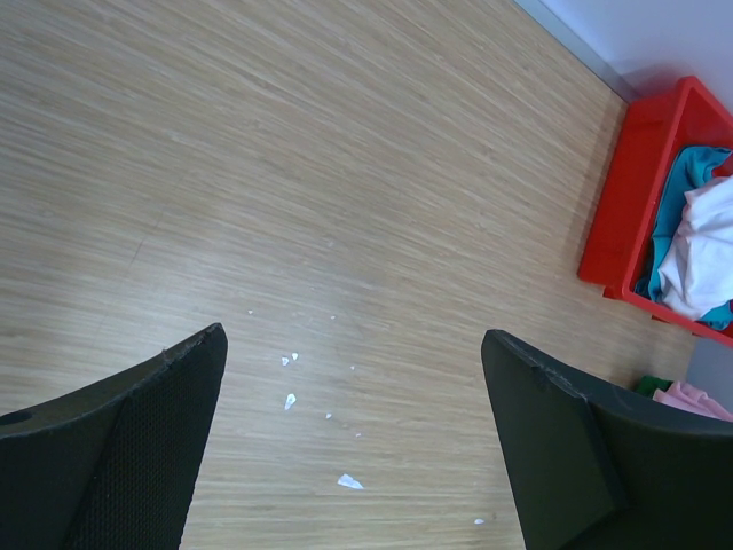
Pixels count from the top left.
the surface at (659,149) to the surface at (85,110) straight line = 61.1 centimetres
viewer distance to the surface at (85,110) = 31.7 centimetres
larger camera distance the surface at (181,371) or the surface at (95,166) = The surface at (95,166)
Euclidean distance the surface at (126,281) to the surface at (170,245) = 4.2 centimetres
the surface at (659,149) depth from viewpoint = 55.1 centimetres
